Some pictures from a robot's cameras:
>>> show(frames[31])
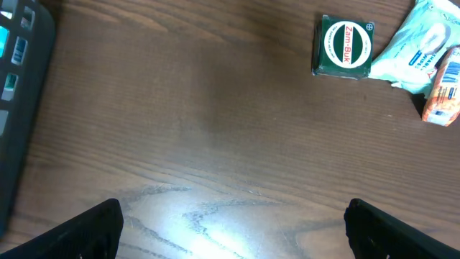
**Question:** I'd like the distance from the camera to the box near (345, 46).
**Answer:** 10.3 inches

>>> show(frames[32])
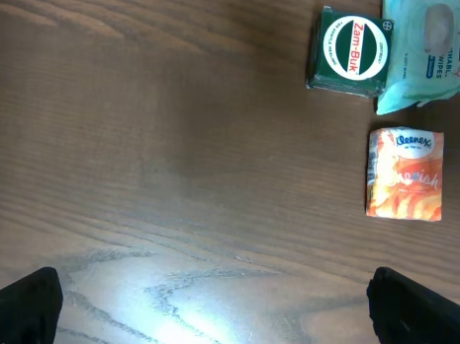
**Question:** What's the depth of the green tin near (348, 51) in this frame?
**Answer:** 10.6 inches

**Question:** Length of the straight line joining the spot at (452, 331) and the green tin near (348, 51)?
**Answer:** 9.9 inches

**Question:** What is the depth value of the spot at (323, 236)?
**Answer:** 11.2 inches

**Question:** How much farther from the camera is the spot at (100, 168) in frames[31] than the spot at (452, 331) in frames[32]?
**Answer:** 8.3 inches

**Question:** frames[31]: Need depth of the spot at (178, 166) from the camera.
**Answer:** 10.9 inches

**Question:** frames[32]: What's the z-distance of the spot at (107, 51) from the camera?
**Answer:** 11.1 inches

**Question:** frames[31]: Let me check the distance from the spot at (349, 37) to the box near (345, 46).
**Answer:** 0.4 inches

